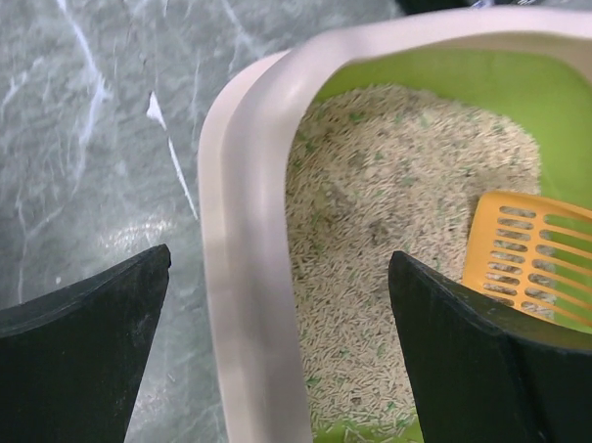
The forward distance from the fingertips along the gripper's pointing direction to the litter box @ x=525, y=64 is 15.8 cm.
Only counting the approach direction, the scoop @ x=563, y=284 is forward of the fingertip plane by 6.6 cm.
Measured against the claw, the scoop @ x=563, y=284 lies right.
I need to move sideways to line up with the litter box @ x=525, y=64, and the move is 15.9 cm right.
